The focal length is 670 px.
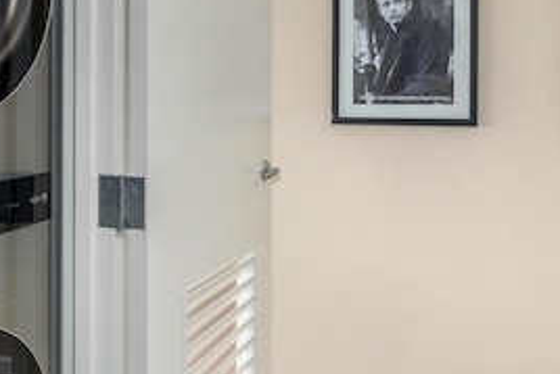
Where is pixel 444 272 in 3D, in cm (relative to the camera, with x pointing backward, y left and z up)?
(-254, -61, -31)

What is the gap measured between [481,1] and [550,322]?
118cm

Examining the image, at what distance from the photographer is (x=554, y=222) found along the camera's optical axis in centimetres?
240

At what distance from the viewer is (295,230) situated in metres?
2.70

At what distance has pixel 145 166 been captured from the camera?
53.7 inches

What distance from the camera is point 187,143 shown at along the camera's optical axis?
153 cm

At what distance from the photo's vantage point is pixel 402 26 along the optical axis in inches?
96.7

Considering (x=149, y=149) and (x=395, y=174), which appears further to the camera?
(x=395, y=174)

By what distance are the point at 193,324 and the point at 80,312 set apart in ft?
1.16

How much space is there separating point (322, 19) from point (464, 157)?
0.75 metres

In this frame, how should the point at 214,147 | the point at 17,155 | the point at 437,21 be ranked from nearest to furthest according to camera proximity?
the point at 17,155
the point at 214,147
the point at 437,21

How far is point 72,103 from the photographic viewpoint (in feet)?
4.45

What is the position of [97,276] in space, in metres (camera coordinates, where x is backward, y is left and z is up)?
(-1.40, 0.37, -0.18)

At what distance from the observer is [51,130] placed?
1.35m

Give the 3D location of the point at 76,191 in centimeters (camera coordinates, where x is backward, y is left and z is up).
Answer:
(-137, 41, 0)

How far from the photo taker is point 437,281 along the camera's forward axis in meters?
2.55

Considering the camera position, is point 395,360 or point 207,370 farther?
point 395,360

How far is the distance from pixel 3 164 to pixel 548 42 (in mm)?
1893

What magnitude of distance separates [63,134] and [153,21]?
11.6 inches

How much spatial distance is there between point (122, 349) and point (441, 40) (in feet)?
5.27

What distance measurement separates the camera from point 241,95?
185 centimetres

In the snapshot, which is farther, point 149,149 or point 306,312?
point 306,312

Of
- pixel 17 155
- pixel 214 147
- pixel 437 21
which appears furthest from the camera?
pixel 437 21
